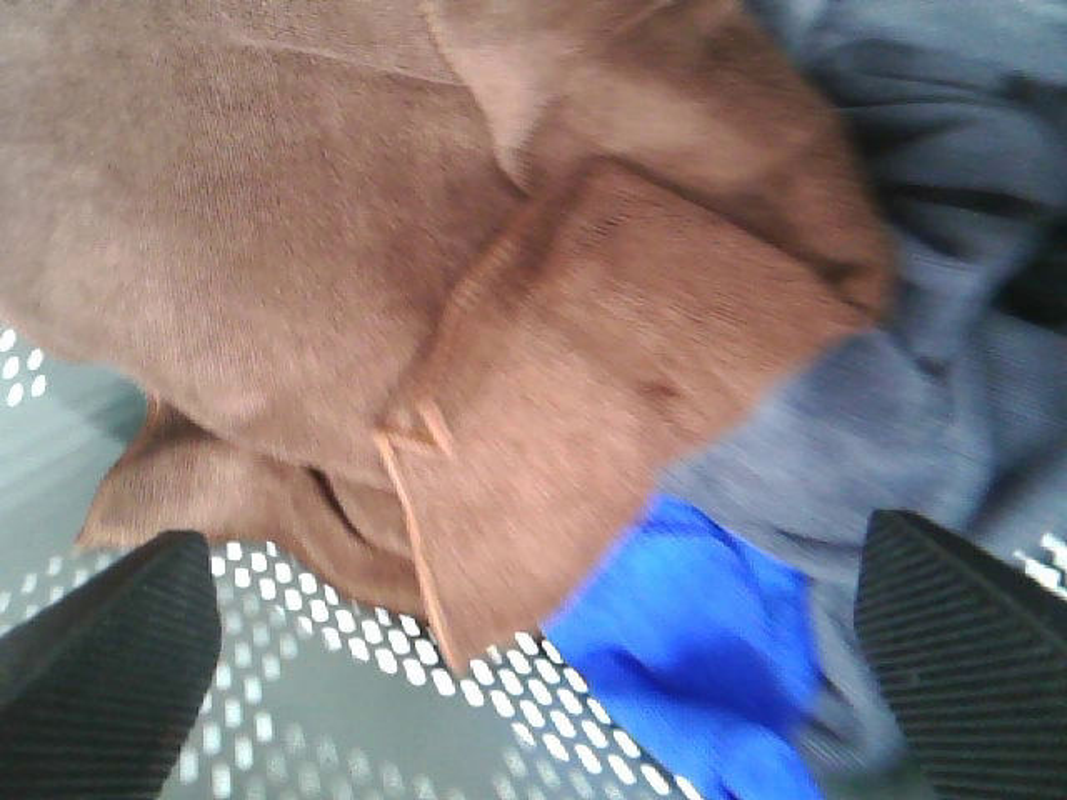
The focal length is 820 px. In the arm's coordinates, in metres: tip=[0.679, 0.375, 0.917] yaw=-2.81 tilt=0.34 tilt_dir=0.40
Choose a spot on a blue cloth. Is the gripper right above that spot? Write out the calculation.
Blue cloth: at (709, 642)
Where the gripper would land: (670, 328)
Gap right in the image ≈ 0.021 m
Gap up in the image ≈ -0.099 m
Image right, in the arm's axes = (cos(yaw), sin(yaw)) = (cos(-2.81), sin(-2.81)) = (-0.946, -0.326)
Image up, in the arm's axes = (-sin(yaw), cos(yaw)) = (0.326, -0.946)
Move = gap right × image right + gap up × image up = 0.021 × (-0.946, -0.326) + (-0.099) × (0.326, -0.946) = (-0.052, 0.087) m
Goal = tip + move = (0.679, 0.375) + (-0.052, 0.087) = (0.627, 0.462) m
Distance to move = √((-0.052)² + 0.087²) = 0.101 m
Lined up (within 0.02 m)? 0.101 ≥ 0.02, so no
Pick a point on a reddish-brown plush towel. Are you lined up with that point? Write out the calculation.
Reddish-brown plush towel: at (500, 317)
Where the gripper would land: (670, 328)
Gap right in the image ≈ -0.039 m
Gap up in the image ≈ 0.006 m
Image right, in the arm's axes = (cos(yaw), sin(yaw)) = (cos(-2.81), sin(-2.81)) = (-0.946, -0.326)
Image up, in the arm's axes = (-sin(yaw), cos(yaw)) = (0.326, -0.946)
Move = gap right × image right + gap up × image up = -0.039 × (-0.946, -0.326) + 0.006 × (0.326, -0.946) = (0.039, 0.007) m
Goal = tip + move = (0.679, 0.375) + (0.039, 0.007) = (0.718, 0.382) m
Distance to move = √(0.039² + 0.007²) = 0.040 m
Lined up (within 0.02 m)? 0.040 ≥ 0.02, so no
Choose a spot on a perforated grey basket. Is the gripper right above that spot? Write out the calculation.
Perforated grey basket: at (317, 700)
Where the gripper would land: (670, 328)
Gap right in the image ≈ -0.090 m
Gap up in the image ≈ -0.118 m
Image right, in the arm's axes = (cos(yaw), sin(yaw)) = (cos(-2.81), sin(-2.81)) = (-0.946, -0.326)
Image up, in the arm's axes = (-sin(yaw), cos(yaw)) = (0.326, -0.946)
Move = gap right × image right + gap up × image up = -0.090 × (-0.946, -0.326) + (-0.118) × (0.326, -0.946) = (0.047, 0.141) m
Goal = tip + move = (0.679, 0.375) + (0.047, 0.141) = (0.726, 0.516) m
Distance to move = √(0.047² + 0.141²) = 0.149 m
Lined up (within 0.02 m)? 0.149 ≥ 0.02, so no
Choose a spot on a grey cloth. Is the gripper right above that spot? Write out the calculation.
Grey cloth: at (934, 334)
Where the gripper would land: (670, 328)
Gap right in the image ≈ 0.065 m
Gap up in the image ≈ 0.005 m
Image right, in the arm's axes = (cos(yaw), sin(yaw)) = (cos(-2.81), sin(-2.81)) = (-0.946, -0.326)
Image up, in the arm's axes = (-sin(yaw), cos(yaw)) = (0.326, -0.946)
Move = gap right × image right + gap up × image up = 0.065 × (-0.946, -0.326) + 0.005 × (0.326, -0.946) = (-0.060, -0.026) m
Goal = tip + move = (0.679, 0.375) + (-0.060, -0.026) = (0.619, 0.349) m
Distance to move = √((-0.060)² + (-0.026)²) = 0.065 m
Lined up (within 0.02 m)? 0.065 ≥ 0.02, so no
